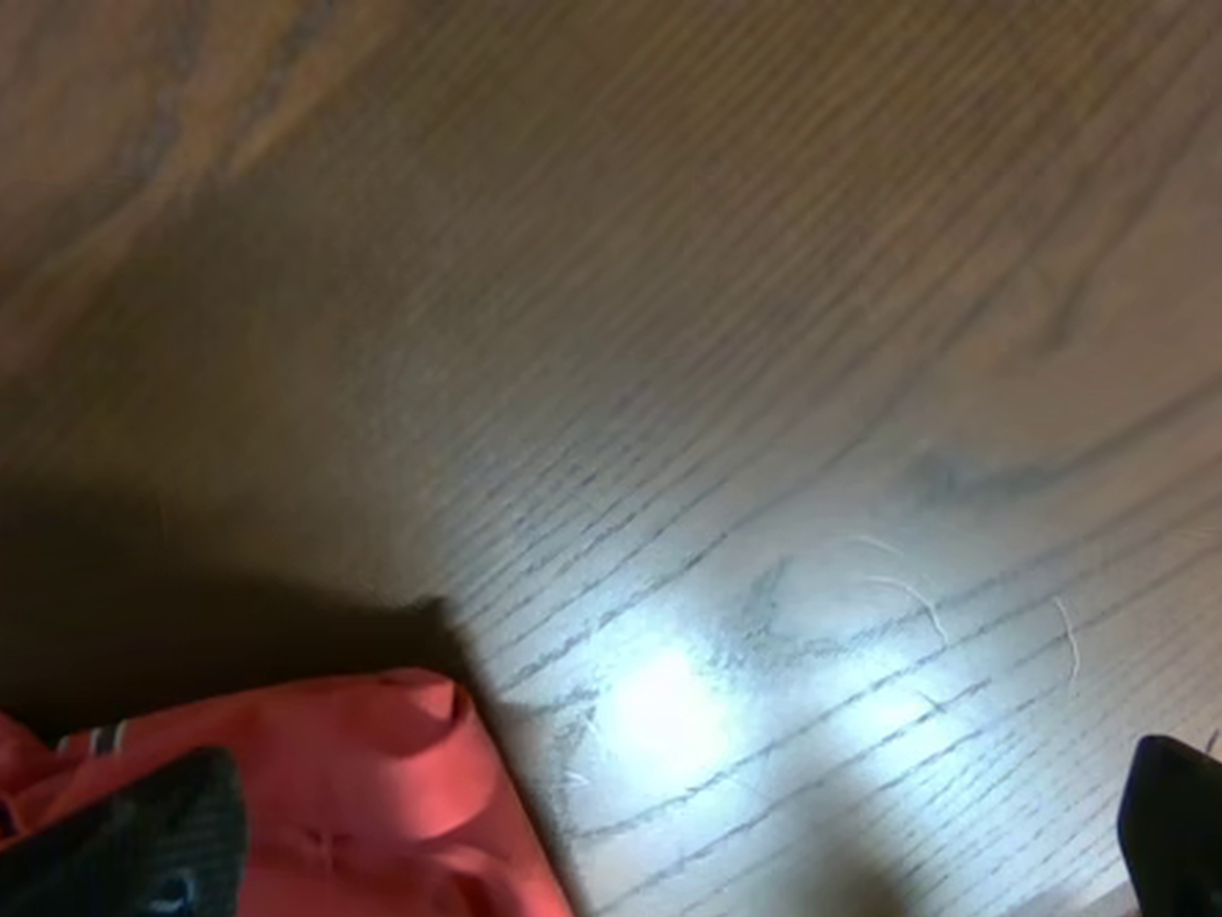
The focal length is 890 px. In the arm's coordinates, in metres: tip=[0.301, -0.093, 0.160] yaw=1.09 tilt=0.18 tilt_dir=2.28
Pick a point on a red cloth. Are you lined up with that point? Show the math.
Red cloth: at (399, 893)
Where the gripper would land: (638, 457)
Gap right in the image ≈ -0.074 m
Gap up in the image ≈ -0.129 m
Image right, in the arm's axes = (cos(yaw), sin(yaw)) = (cos(1.09), sin(1.09)) = (0.462, 0.887)
Image up, in the arm's axes = (-sin(yaw), cos(yaw)) = (-0.887, 0.462)
Move = gap right * image right + gap up * image up = -0.074 * (0.462, 0.887) + (-0.129) * (-0.887, 0.462) = (0.080, -0.125) m
Goal = tip + move = (0.301, -0.093) + (0.080, -0.125) = (0.381, -0.218) m
Distance to move = sqrt(0.080^2 + (-0.125)^2) = 0.148 m
Lined up (within 0.02 m)? 0.148 >= 0.02, so no
